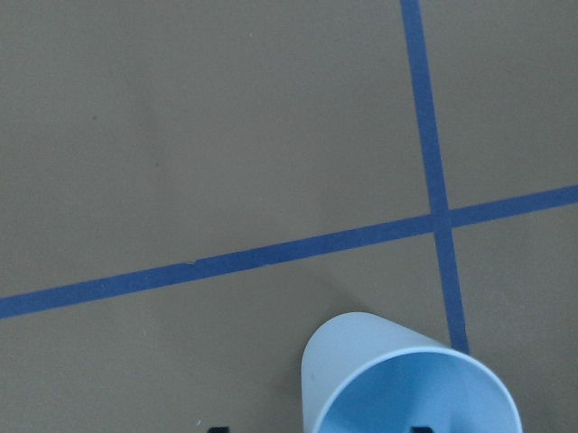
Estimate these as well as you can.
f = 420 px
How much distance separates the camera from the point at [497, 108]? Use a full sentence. In camera coordinates, the point at [497, 108] has a depth of 228 mm.
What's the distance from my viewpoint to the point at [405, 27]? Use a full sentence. From where the picture was taken, the point at [405, 27] is about 219 mm away.
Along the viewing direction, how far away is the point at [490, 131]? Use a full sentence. The camera is separated from the point at [490, 131] by 229 mm.
